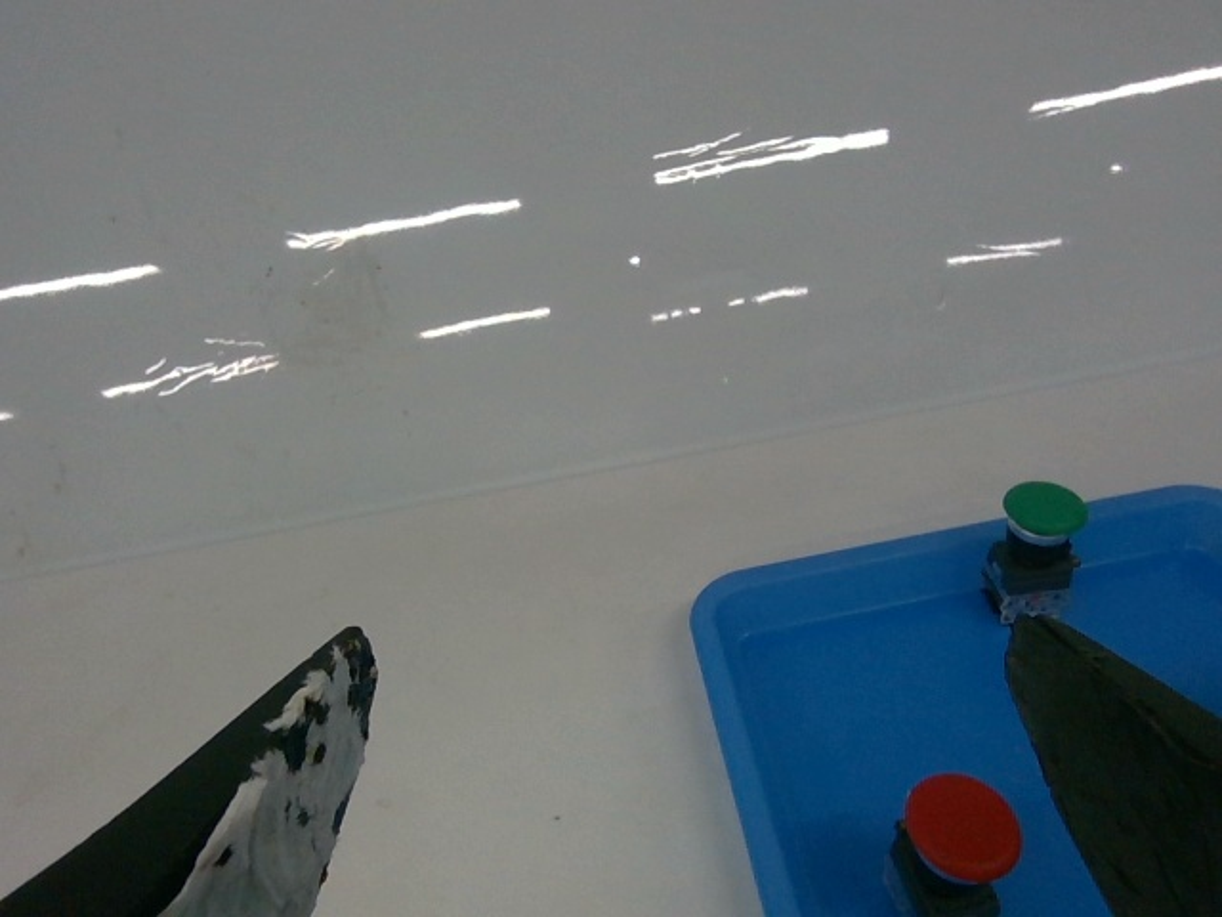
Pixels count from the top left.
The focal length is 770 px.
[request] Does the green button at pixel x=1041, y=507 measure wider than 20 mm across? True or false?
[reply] true
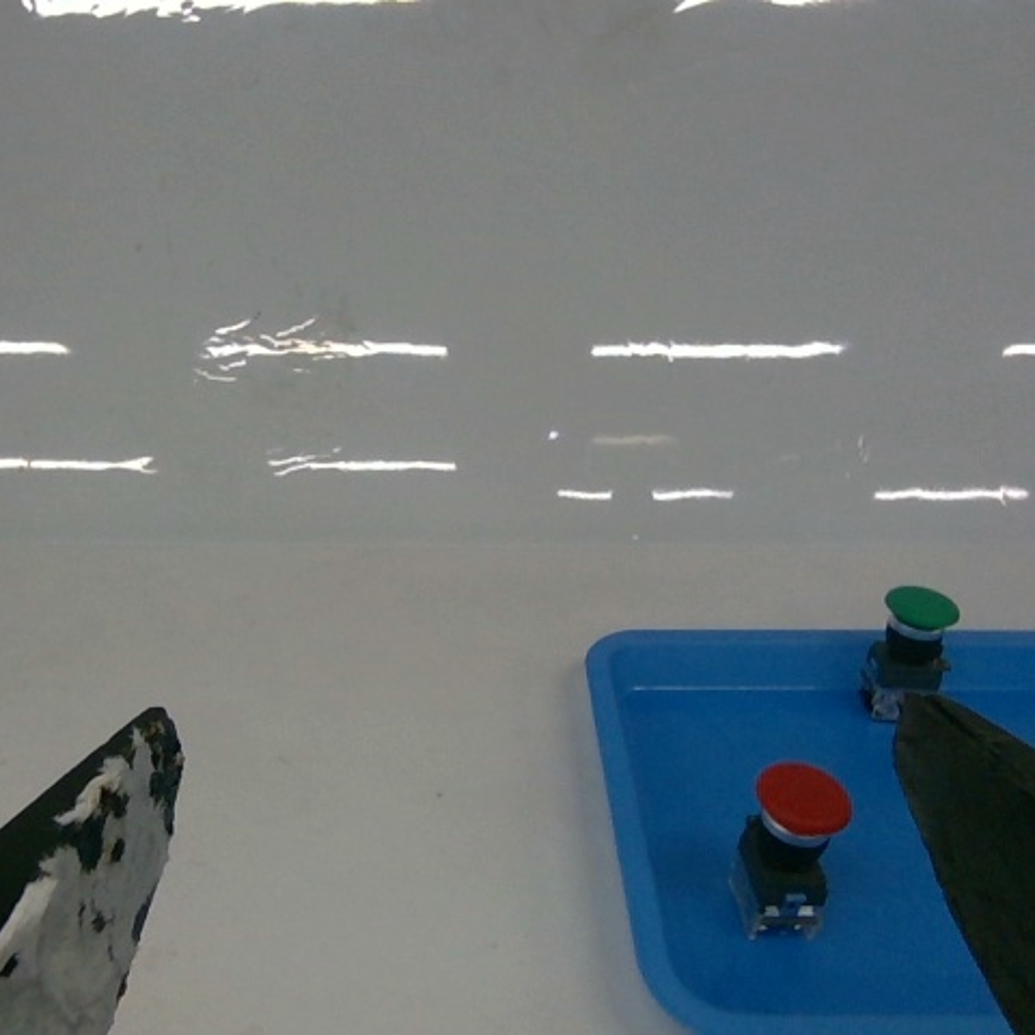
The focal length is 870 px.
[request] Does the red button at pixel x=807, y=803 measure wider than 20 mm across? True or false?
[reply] true
